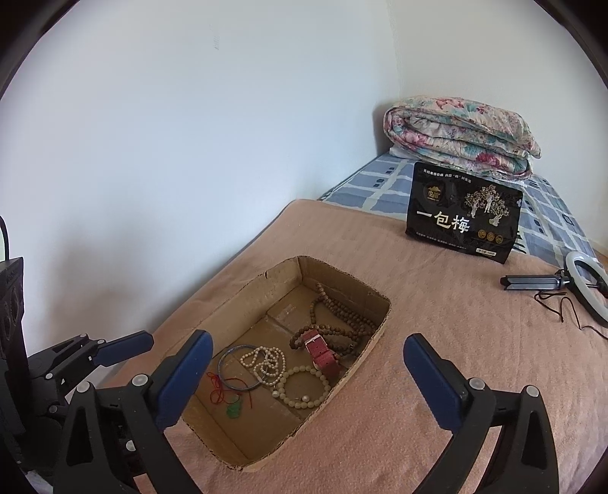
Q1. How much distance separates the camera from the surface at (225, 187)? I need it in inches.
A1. approximately 16.5 in

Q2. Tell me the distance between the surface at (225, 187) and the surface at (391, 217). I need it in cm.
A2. approximately 37.2 cm

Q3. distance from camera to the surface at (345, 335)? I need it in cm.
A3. approximately 27.6 cm

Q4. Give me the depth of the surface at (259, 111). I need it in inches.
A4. approximately 16.4 in

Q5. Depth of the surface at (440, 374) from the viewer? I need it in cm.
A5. approximately 7.2 cm

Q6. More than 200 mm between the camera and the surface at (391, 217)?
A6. yes

